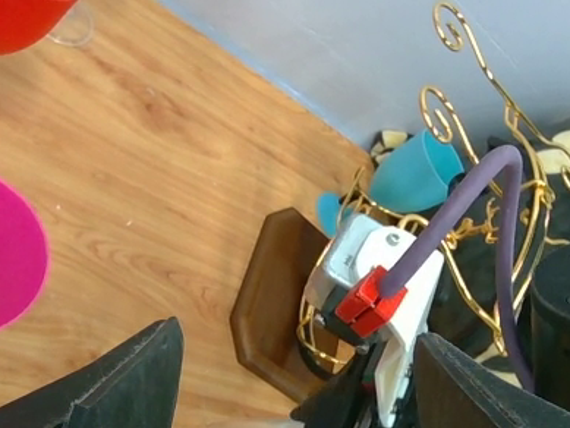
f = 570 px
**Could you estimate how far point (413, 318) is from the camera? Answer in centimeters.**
About 21.6 cm.

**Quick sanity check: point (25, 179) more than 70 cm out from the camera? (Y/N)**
N.

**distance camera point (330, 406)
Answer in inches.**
About 9.5 in.

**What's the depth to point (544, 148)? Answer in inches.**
About 28.2 in.

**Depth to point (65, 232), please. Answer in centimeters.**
About 47.2 cm.

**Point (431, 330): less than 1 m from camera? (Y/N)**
Y.

